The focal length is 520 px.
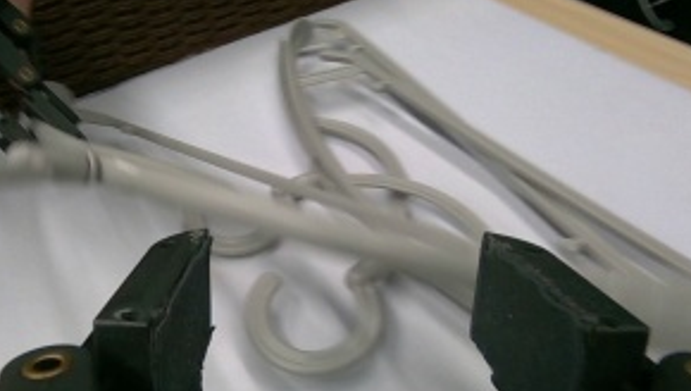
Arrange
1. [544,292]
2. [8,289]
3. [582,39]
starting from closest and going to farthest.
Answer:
1. [544,292]
2. [8,289]
3. [582,39]

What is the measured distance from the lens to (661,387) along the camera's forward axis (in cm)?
6.9

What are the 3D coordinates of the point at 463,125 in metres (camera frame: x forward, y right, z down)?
(0.357, 0.077, -0.046)

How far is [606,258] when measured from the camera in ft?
0.895

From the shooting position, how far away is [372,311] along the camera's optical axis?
24.7 centimetres

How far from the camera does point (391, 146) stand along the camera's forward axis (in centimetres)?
35.5

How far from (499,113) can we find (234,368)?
0.255 m

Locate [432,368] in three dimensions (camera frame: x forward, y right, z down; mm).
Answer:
(241, 40, 80)

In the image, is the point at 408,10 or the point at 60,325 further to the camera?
the point at 408,10

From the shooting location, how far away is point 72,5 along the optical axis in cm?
35.8

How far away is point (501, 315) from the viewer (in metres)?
0.094

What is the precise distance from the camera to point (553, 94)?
0.398 metres

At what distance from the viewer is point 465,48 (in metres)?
0.445

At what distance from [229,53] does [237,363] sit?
287mm

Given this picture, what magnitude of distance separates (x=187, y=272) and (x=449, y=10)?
1.522ft

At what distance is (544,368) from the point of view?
3.21 inches

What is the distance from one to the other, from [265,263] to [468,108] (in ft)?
0.636

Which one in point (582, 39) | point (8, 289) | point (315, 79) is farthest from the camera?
point (582, 39)

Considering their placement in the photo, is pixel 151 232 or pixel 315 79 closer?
pixel 151 232

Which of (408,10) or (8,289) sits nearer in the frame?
(8,289)

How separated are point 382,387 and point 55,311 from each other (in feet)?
0.571

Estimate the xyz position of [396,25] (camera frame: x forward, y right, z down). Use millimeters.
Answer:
(476, 43, -150)

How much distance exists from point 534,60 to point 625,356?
394 mm
